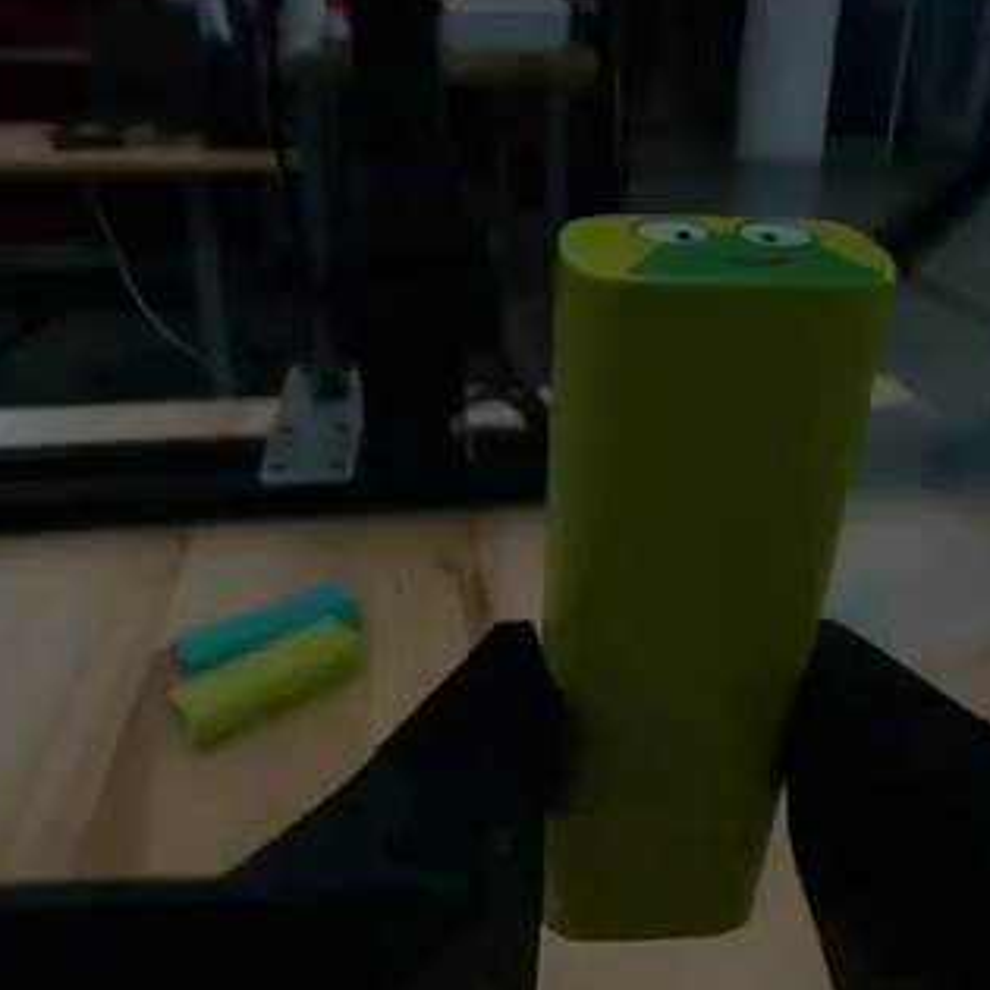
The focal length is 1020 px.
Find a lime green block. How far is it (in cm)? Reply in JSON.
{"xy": [718, 309], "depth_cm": 7.4}
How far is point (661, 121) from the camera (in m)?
4.55
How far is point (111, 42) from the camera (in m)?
2.56
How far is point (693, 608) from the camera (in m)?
0.09
